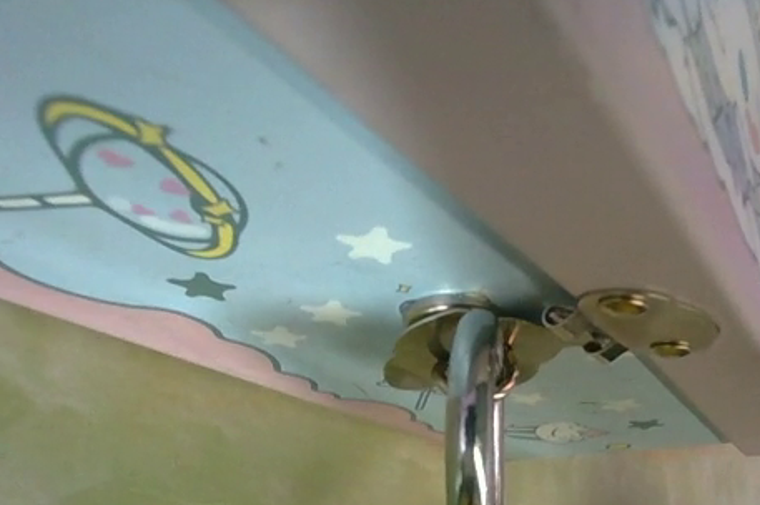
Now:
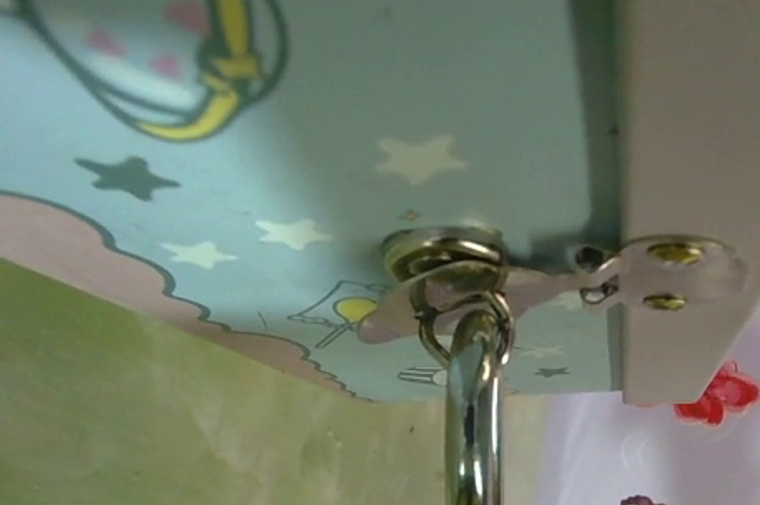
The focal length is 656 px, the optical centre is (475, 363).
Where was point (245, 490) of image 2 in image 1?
out of view
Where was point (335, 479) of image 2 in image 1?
out of view
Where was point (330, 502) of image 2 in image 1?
out of view
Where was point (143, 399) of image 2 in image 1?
out of view
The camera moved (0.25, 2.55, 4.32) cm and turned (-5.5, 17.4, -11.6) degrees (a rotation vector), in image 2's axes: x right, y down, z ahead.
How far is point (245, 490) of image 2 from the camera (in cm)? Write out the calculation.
Match in image 1: out of view, so can't triangulate
Depth by eye ≈ 14.3 cm
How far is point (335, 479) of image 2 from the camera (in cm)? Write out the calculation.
Match in image 1: out of view, so can't triangulate
Depth by eye ≈ 18.5 cm
